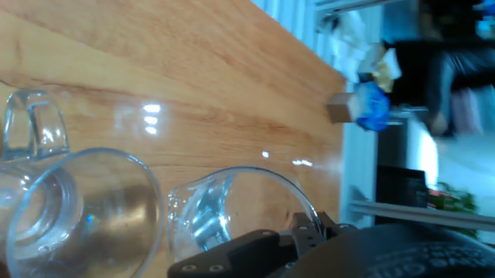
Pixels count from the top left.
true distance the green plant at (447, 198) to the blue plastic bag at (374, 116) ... 1338 millimeters
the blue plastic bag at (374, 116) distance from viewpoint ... 931 millimeters
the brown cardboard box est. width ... 70 millimeters
